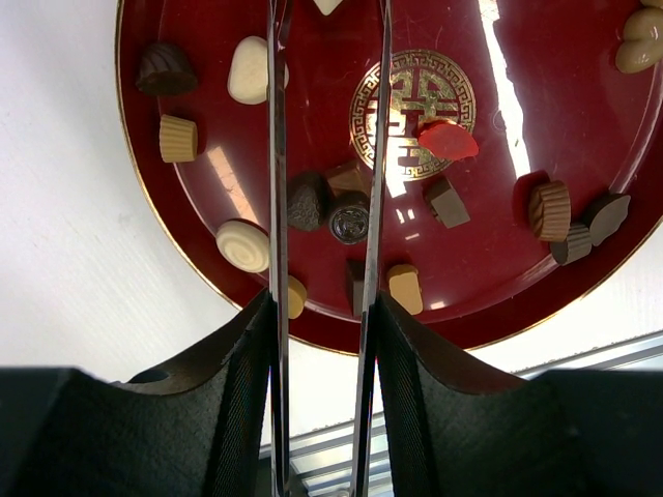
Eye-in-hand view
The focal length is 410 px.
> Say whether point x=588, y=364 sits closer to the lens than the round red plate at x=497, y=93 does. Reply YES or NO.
NO
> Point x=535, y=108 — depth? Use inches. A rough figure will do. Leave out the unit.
9
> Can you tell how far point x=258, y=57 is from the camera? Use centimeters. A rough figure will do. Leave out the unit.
20
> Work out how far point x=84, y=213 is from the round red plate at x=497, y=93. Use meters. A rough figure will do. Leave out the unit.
0.26
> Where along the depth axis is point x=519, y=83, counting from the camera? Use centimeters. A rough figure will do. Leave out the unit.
22
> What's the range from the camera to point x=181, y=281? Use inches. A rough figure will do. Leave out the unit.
11
